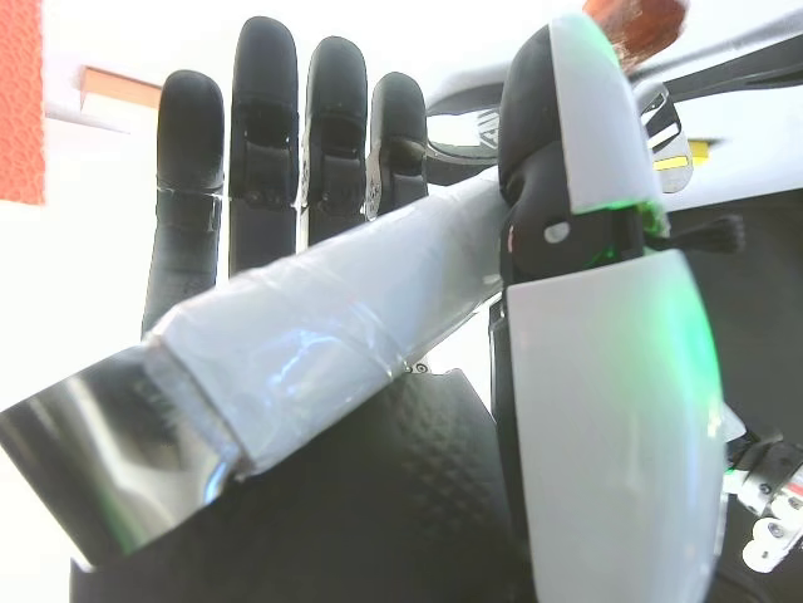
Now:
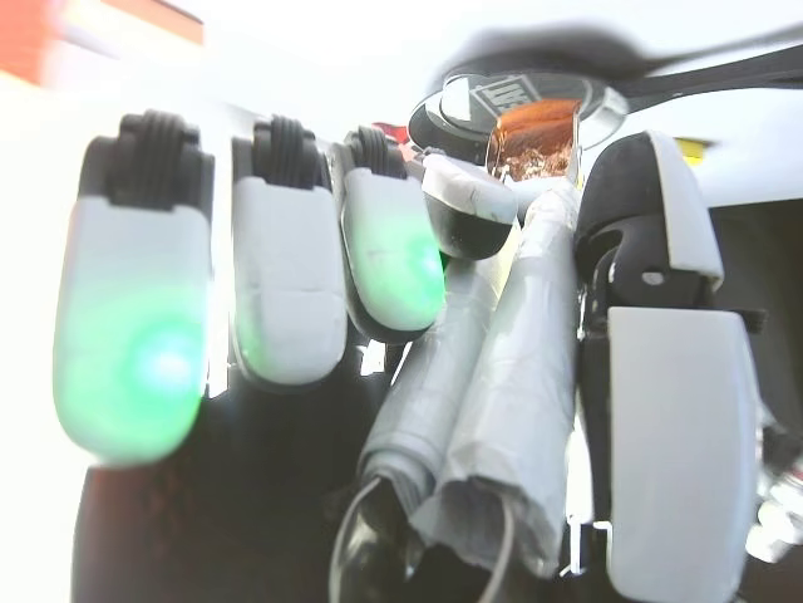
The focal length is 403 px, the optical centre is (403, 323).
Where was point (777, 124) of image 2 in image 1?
[780, 117]
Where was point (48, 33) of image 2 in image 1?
[47, 158]
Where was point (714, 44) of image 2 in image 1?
[683, 55]
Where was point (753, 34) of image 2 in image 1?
[720, 41]
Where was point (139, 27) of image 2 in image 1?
[144, 111]
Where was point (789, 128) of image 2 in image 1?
[795, 119]
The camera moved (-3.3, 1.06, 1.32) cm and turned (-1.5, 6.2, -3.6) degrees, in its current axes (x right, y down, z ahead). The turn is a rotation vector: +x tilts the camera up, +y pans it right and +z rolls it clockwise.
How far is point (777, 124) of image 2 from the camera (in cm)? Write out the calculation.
Same point in image 1: (780, 117)
Lens distortion: too large to triangulate
Depth by eye ~ 30.0 cm
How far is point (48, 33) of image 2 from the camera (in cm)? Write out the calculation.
Same point in image 1: (47, 158)
Lens distortion: too large to triangulate
Depth by eye ~ 9.4 cm
